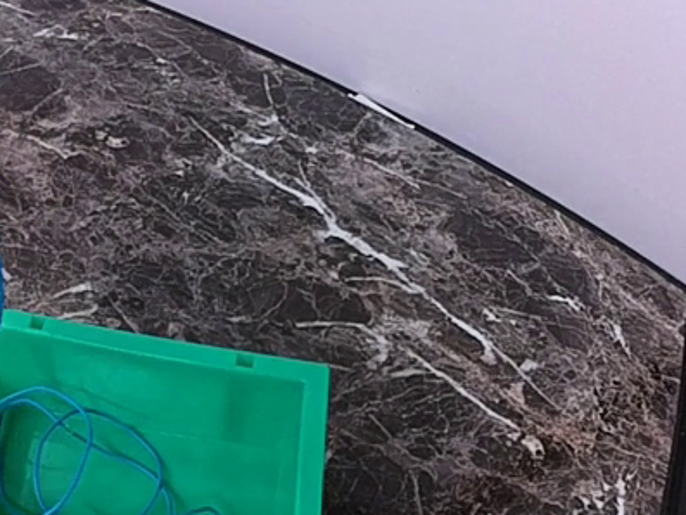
measured depth of the spot at pixel [165, 135]: 16.4 in
measured depth of the spot at pixel [265, 512]: 10.5 in
measured depth of the spot at pixel [427, 391]: 13.2 in
measured depth of the spot at pixel [197, 128]: 16.9 in
measured depth of the spot at pixel [349, 458]: 11.8 in
measured depth of the spot at pixel [68, 218]: 13.8 in
camera range to the spot at pixel [45, 235]: 13.4 in
